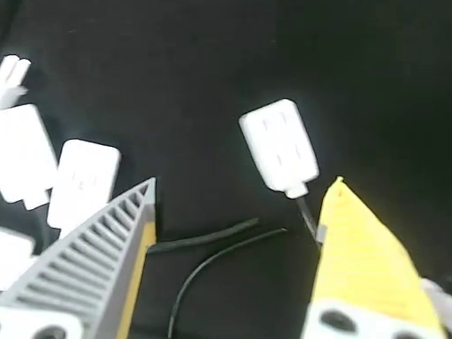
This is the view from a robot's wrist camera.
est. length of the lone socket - 2 inches
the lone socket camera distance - 9 inches
